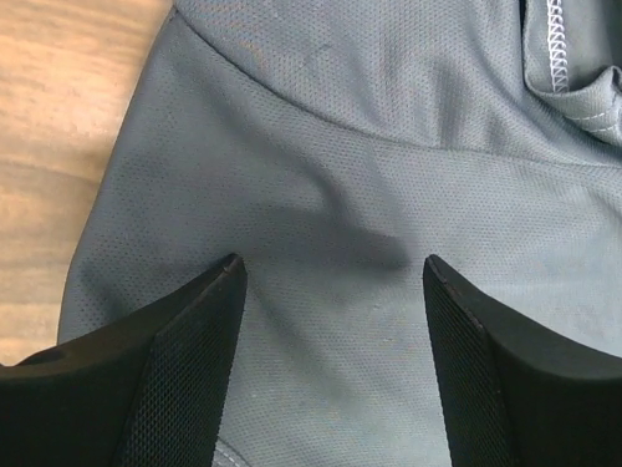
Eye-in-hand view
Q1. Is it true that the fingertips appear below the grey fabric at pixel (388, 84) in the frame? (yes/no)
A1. Yes.

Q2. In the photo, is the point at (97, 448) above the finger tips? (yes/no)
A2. No.

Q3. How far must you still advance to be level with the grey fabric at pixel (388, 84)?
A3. 4.8 cm.

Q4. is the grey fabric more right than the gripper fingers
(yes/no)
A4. Yes.

